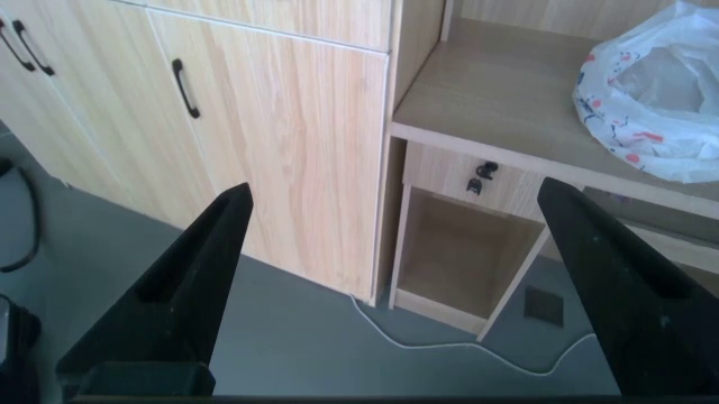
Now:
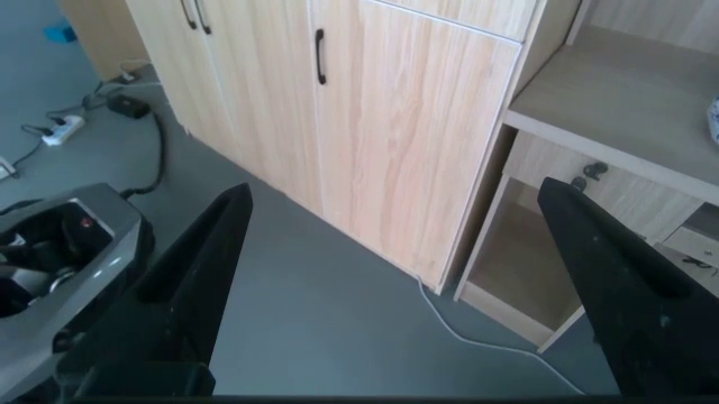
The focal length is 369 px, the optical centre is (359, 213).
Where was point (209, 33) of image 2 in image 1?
[52, 73]
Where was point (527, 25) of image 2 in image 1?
[388, 35]
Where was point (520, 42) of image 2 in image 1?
[386, 52]
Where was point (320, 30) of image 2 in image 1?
[177, 61]
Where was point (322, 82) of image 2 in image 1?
[196, 115]
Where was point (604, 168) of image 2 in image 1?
[495, 167]
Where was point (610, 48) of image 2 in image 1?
[482, 40]
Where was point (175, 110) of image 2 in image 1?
[42, 163]
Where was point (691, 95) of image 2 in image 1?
[558, 80]
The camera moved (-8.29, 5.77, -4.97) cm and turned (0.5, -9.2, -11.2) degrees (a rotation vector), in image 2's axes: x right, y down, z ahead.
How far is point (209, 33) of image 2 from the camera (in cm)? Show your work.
Match in image 1: (52, 73)
Lens distortion: small
With the camera's turn undone = (52, 73) rotated by (-0.5, 9.2, 11.2) degrees = (169, 45)
Disparity in x = 169 - 209 = -40 px
Pixels from centre = 169 - 359 = -190 px
Depth = (focal length * move right - pixels from centre * move ahead) / disparity = (369 * (-8.29) - (-190) * (-4.97)) / (-40) = (-3059.01 - 944.3) / (-40) = -4003.31 / (-40) = 100.1 cm
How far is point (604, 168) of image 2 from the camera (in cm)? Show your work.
Match in image 1: (495, 167)
Lens distortion: small
With the camera's turn undone = (495, 167) rotated by (-0.5, 9.2, 11.2) degrees = (573, 202)
Disparity in y = 202 - 168 = 34 px
Pixels from centre = 202 - 213 = -11 px
Depth = (focal length * move down - pixels from centre * move ahead) / disparity = (369 * 5.77 - (-11) * (-4.97)) / 34 = (2129.13 - 54.67) / 34 = 2074.46 / 34 = 61.0 cm
